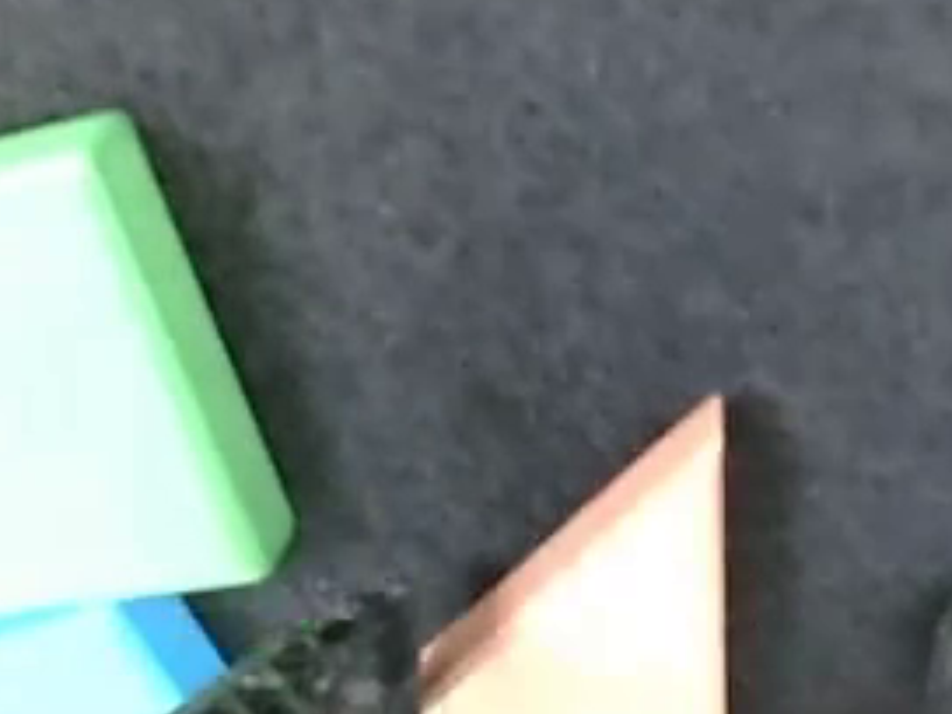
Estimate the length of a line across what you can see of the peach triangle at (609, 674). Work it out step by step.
Real span ~ 2.5 cm
Endpoints: (421, 677), (725, 673)
Span in the image = sqrt((725 - 421)**2 + (677 - 673)**2) = 304 px
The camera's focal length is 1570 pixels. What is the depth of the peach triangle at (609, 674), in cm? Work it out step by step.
Distance = focal length * real span / span in the image = 1570 * 2.5 / 304 = 12.9 cm
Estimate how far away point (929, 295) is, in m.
0.106
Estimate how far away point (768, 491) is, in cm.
11.6
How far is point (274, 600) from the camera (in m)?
0.130
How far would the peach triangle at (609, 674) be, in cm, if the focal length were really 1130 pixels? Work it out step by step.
Distance = focal length * real span / span in the image = 1130 * 2.5 / 304 = 9.3 cm
